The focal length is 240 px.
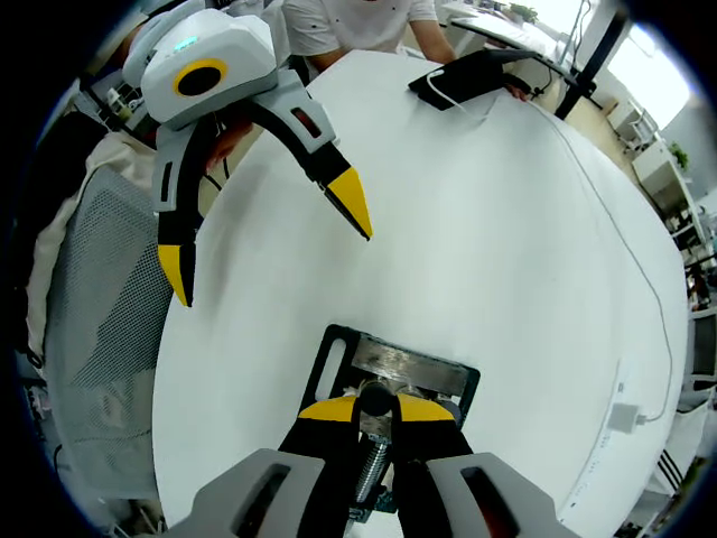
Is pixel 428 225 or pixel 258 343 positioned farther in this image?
pixel 428 225

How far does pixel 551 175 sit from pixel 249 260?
1.314ft

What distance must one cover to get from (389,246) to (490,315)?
0.370 feet

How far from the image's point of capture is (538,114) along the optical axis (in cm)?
27.9

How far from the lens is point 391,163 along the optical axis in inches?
9.14

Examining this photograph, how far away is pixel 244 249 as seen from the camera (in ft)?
0.68

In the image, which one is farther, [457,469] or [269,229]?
[269,229]

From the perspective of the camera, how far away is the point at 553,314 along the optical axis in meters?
0.20

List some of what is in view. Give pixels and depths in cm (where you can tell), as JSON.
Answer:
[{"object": "rubber stopper", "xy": [376, 398], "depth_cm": 11.9}, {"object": "mesh chair", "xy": [100, 326]}]

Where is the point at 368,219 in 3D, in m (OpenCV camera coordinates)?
(-0.002, -0.043, 0.155)

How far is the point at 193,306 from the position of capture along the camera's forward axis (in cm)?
19.5

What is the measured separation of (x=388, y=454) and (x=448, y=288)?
0.15 m

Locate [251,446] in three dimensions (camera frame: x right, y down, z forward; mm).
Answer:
(-113, 155, 165)

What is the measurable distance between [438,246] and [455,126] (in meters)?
0.19

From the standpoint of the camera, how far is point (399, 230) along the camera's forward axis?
0.21 meters

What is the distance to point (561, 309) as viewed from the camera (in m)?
0.20

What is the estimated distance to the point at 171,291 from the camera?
214mm
